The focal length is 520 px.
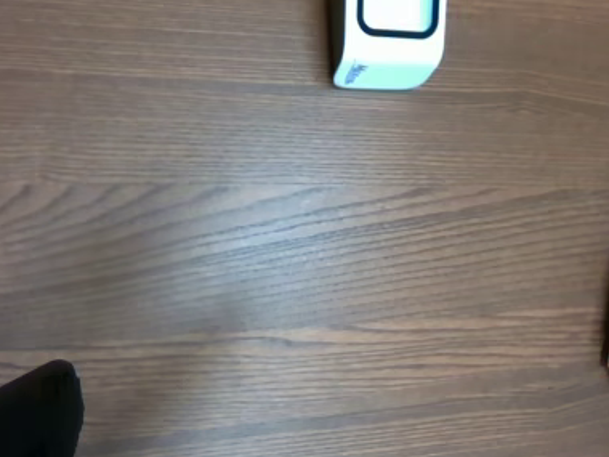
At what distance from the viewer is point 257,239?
17.43 inches

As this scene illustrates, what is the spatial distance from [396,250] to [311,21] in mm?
225

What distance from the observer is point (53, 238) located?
16.16 inches

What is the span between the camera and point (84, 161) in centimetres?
42.0

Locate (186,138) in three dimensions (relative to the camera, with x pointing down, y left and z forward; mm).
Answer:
(-75, 97, 439)

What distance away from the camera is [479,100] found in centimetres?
50.4

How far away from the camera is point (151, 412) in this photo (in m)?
0.413

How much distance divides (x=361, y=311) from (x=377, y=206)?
0.095 meters

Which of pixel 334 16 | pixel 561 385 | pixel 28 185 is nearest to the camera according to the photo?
pixel 28 185

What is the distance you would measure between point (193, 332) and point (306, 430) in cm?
12.4

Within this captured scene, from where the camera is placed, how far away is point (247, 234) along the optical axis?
0.441m

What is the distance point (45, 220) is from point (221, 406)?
19.7 centimetres

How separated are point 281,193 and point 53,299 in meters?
0.192

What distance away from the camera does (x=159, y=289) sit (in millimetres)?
423

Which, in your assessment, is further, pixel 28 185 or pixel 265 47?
pixel 265 47

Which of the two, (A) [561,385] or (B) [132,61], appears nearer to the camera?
(B) [132,61]

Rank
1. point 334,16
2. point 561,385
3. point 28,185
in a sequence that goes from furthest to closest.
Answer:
point 561,385
point 334,16
point 28,185

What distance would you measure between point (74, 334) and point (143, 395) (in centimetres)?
6.9

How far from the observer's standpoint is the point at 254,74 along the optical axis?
0.457m

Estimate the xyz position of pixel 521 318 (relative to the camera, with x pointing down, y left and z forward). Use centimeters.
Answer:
(8.7, -20.9, 48.9)

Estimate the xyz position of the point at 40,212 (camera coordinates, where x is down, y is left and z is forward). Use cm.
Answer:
(-1.3, 19.9, 41.0)

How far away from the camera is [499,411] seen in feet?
1.558

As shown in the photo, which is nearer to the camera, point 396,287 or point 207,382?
point 207,382
